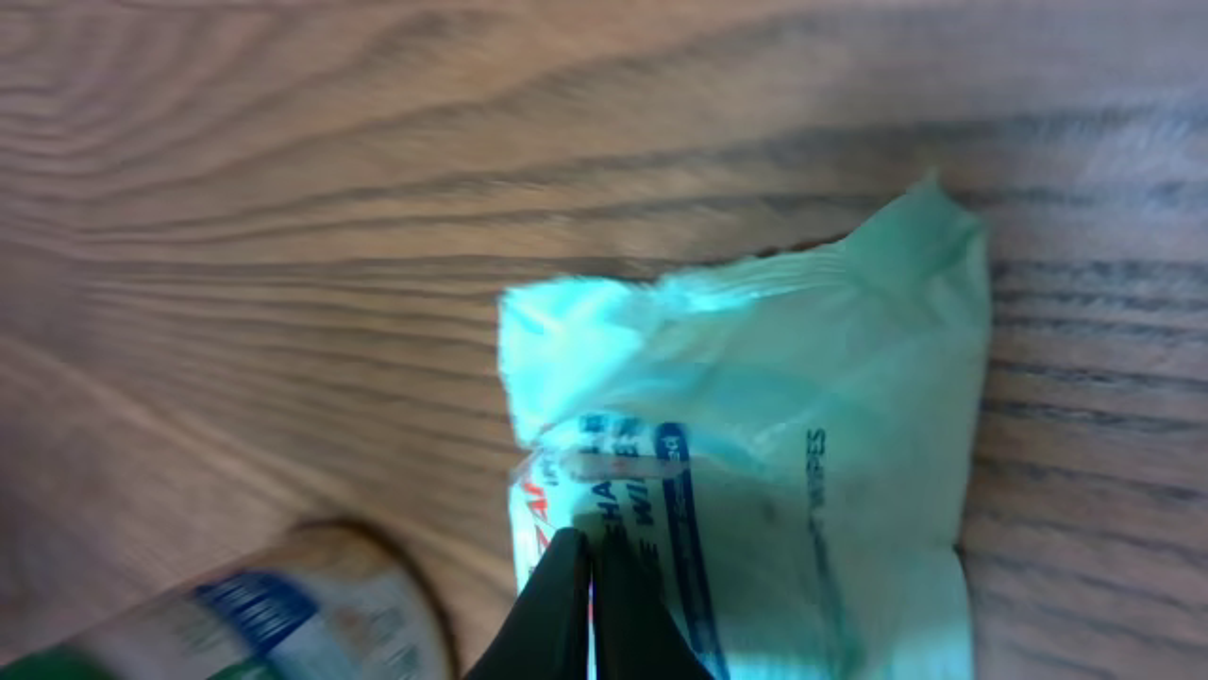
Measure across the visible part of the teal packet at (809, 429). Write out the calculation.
Physical size ≈ 8.5 cm
Edge pixels: (514, 429), (973, 429)
Apparent size = 973 − 514 = 459 px
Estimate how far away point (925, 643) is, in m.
0.096
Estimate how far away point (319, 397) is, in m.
0.164
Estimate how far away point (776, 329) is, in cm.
10.0
